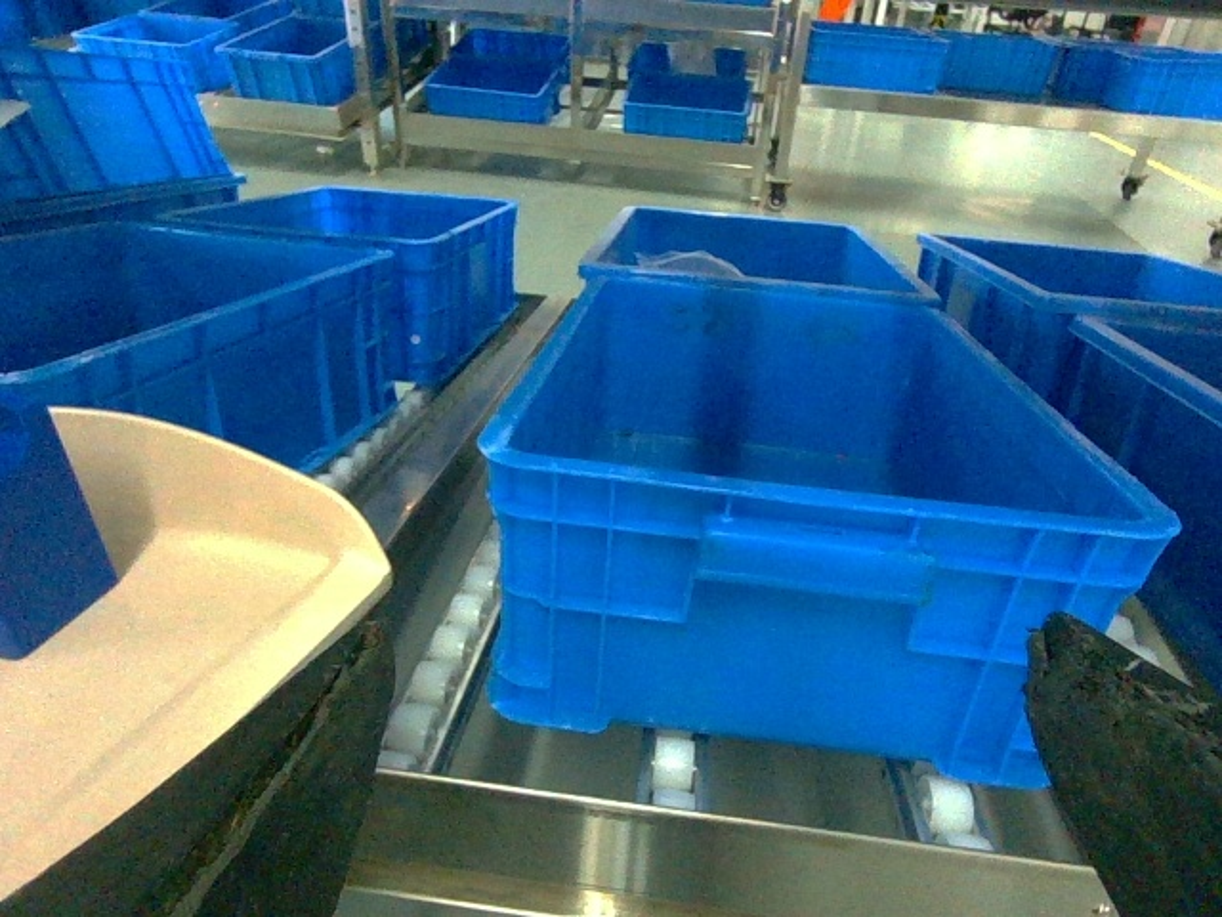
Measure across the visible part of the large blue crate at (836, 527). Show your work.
Real span: about 29.8 cm
Edges: (491, 484), (1150, 568)
Span in the image = sqrt((1150 - 491)^2 + (568 - 484)^2) = 664 px
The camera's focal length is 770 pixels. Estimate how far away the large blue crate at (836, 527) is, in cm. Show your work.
Distance = focal length * real span / span in the image = 770 * 29.8 / 664 = 34.6 cm
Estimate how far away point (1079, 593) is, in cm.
34.7
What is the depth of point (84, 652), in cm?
26.4
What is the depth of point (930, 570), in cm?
33.3
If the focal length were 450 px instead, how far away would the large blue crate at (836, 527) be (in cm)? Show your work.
Distance = focal length * real span / span in the image = 450 * 29.8 / 664 = 20.2 cm
